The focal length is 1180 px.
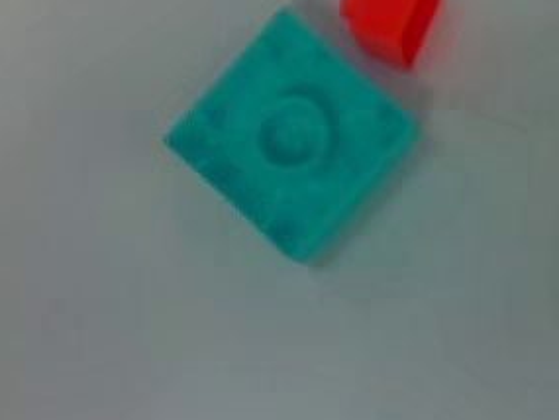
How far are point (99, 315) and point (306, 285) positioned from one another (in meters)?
0.038

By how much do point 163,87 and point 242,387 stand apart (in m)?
0.057

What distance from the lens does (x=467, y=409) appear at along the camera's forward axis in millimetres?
200

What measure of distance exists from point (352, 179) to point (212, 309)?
35 mm

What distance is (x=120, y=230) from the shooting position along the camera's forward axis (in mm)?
221

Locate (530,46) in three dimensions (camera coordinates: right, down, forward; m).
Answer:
(0.044, -0.029, 0.207)

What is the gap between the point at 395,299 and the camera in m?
0.206

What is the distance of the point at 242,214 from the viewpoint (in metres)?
0.216

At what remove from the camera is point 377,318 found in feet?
0.678

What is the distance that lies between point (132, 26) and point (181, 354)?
0.062 meters

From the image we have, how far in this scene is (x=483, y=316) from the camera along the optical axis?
0.202 metres

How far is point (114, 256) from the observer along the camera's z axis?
22.1 centimetres

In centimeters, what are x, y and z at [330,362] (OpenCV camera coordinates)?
(0.9, 2.7, 20.8)

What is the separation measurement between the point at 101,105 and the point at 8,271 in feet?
0.114

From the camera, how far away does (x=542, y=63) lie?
20.6 cm

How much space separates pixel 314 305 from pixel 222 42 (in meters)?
0.052

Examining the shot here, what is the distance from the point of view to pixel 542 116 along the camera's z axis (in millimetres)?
205

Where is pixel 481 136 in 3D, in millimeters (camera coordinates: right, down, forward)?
(35, -13, 207)
